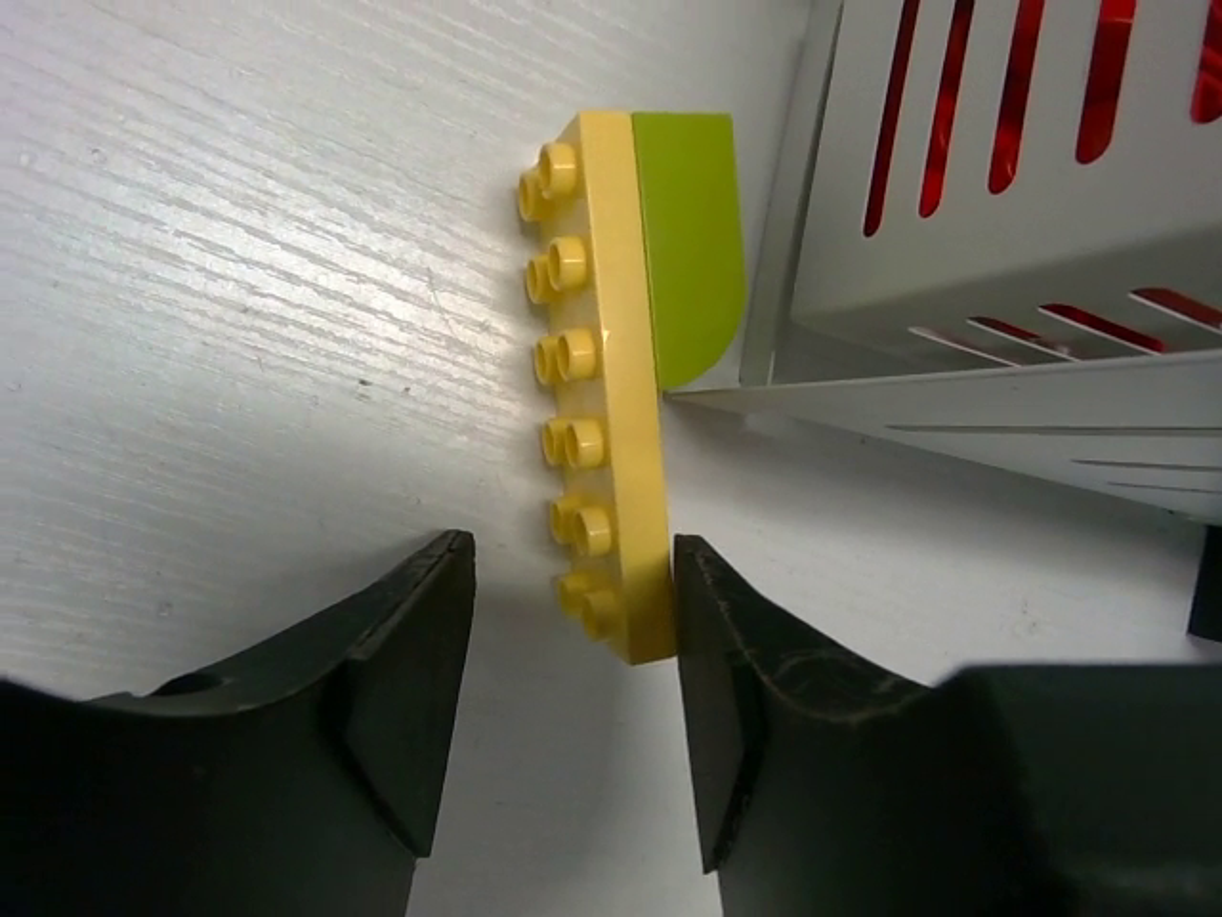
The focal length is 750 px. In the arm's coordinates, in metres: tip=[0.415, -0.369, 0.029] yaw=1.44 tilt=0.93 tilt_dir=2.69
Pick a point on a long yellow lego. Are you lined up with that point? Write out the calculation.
Long yellow lego: pixel (583, 191)
Going straight down, the gripper lands at: (569, 550)
Error right in the picture ≈ -0.005 m
Error up in the picture ≈ 0.064 m
Picture right, in the arm's axes = (cos(yaw), sin(yaw)) = (cos(1.44), sin(1.44)) = (0.130, 0.991)
Picture up, in the arm's axes = (-sin(yaw), cos(yaw)) = (-0.991, 0.130)
Move = error right × picture right + error up × picture up = -0.005 × (0.130, 0.991) + 0.064 × (-0.991, 0.130) = (-0.064, 0.003) m
Goal = tip + move = (0.415, -0.369) + (-0.064, 0.003) = (0.351, -0.366) m
Distance to move = √((-0.064)² + 0.003²) = 0.064 m
Lined up (within 0.02 m)? 0.064 ≥ 0.02, so no
